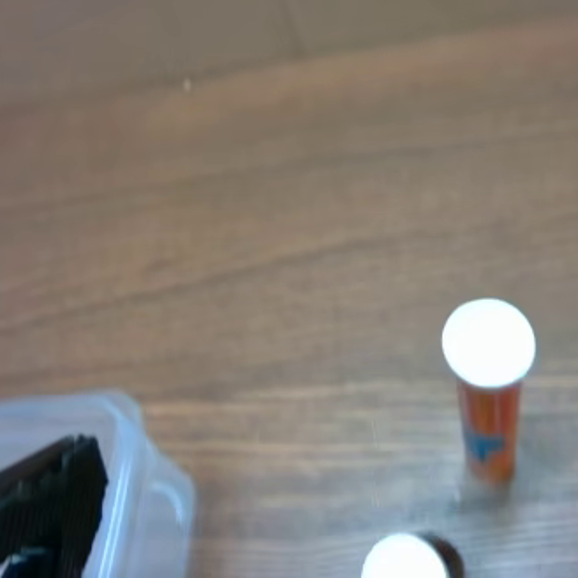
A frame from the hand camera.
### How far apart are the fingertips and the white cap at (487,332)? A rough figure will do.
Distance is 5 inches.

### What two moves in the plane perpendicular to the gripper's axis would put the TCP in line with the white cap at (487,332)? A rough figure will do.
Move the gripper 2 inches to the right and 2 inches down.

